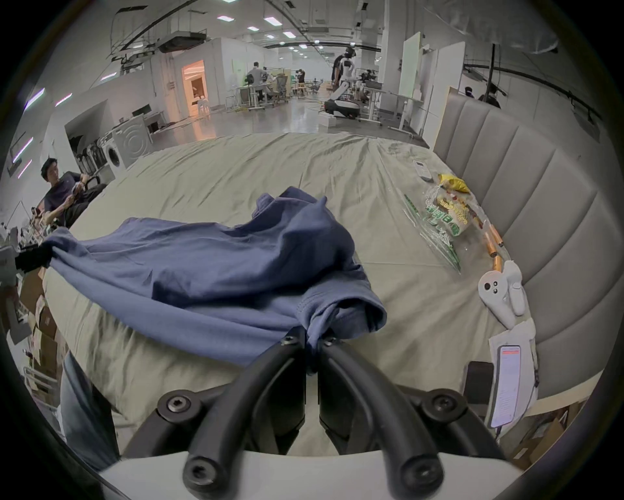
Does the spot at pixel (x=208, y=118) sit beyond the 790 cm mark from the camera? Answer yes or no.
no
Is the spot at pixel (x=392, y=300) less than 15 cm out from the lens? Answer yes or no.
no
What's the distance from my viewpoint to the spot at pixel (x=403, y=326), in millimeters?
244
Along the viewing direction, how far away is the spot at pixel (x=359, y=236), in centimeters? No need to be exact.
36
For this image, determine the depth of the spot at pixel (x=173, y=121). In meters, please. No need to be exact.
4.35
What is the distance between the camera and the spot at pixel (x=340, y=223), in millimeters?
378
